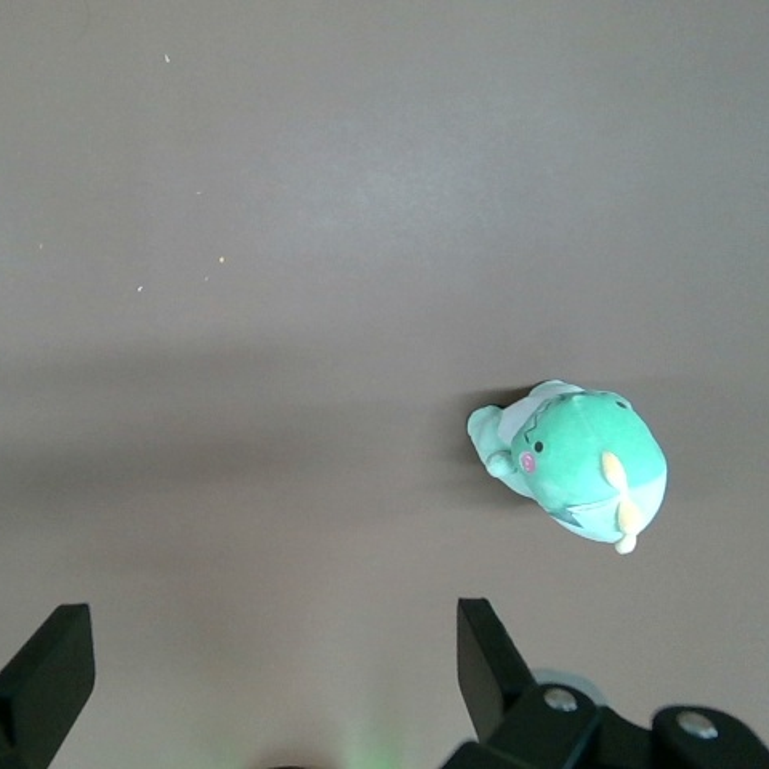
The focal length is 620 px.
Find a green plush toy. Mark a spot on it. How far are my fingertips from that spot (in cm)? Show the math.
Where the fingertips would meet: pixel (275, 612), depth ~ 16.4 cm
Green plush toy: pixel (571, 447), depth ~ 43.5 cm
Forward = object depth - fingertip depth = 43.5 - 16.4 = 27.1 cm
Right of the fingertips ~ 19.0 cm
Down from the fingertips ~ -1.7 cm
Total distance = sqrt(forward**2 + right**2 + down**2) = sqrt(27.1**2 + 19.0**2 + (-1.7)**2) = 33.1 cm
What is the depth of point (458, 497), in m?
0.62
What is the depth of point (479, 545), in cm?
63.3
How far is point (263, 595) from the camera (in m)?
0.64
